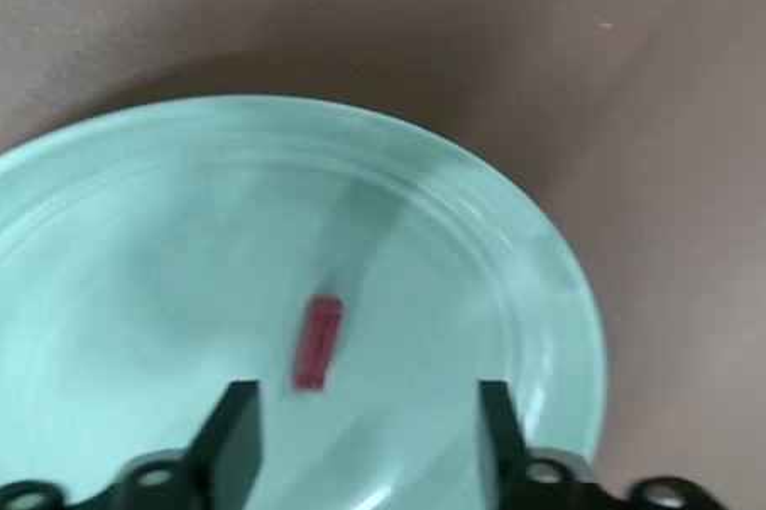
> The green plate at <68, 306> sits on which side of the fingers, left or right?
left
